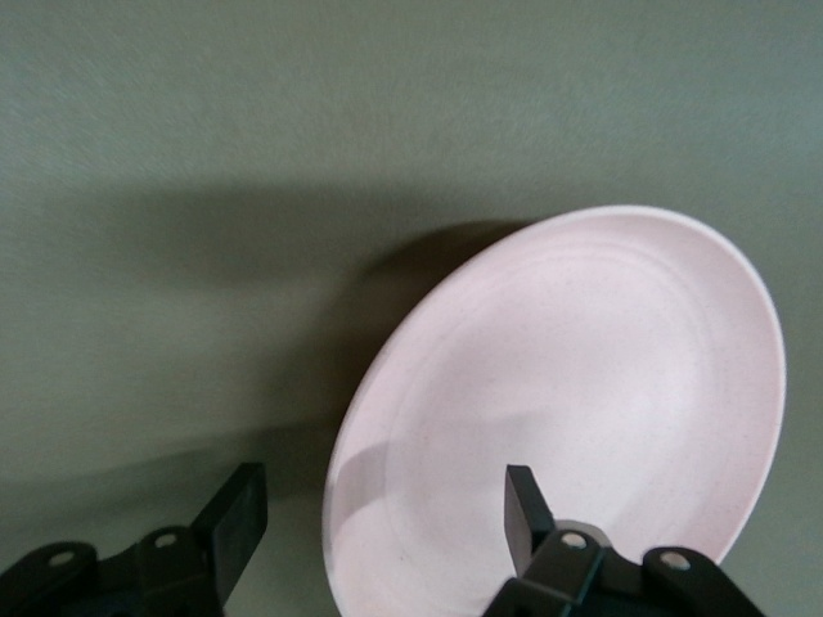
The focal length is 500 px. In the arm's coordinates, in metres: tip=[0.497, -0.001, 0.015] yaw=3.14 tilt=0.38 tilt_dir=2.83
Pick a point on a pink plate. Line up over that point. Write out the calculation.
Pink plate: at (601, 352)
Spot straight below the gripper: (371, 480)
Error right in the image ≈ 0.104 m
Error up in the image ≈ 0.034 m
Image right, in the arm's axes = (cos(yaw), sin(yaw)) = (cos(3.14), sin(3.14)) = (-1.000, 0.002)
Image up, in the arm's axes = (-sin(yaw), cos(yaw)) = (-0.002, -1.000)
Move = error right × image right + error up × image up = 0.104 × (-1.000, 0.002) + 0.034 × (-0.002, -1.000) = (-0.104, -0.034) m
New position = tip + move = (0.497, -0.001) + (-0.104, -0.034) = (0.393, -0.035) m
Length of the move = √((-0.104)² + (-0.034)²) = 0.109 m
Lined up to begin with (within 0.02 m)? 0.109 ≥ 0.02, so no
